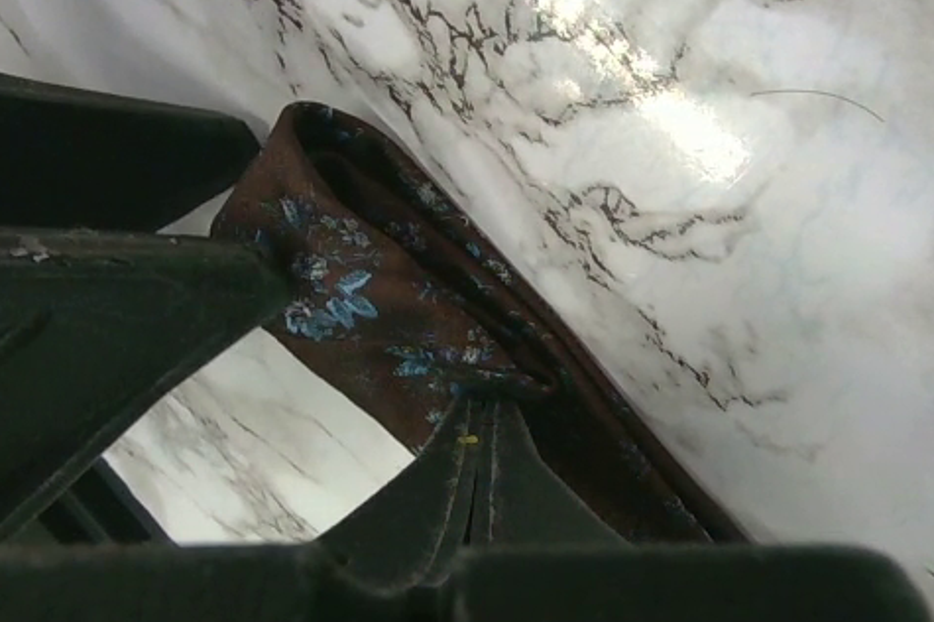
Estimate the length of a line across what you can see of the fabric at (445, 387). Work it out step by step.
True size: about 3.9 cm
Edge pixels: (395, 436), (539, 299)
Size in the image = sqrt((539 - 395)^2 + (436 - 299)^2) = 199 px
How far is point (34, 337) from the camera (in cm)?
11.5
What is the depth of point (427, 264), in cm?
14.5
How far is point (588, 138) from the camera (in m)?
0.130
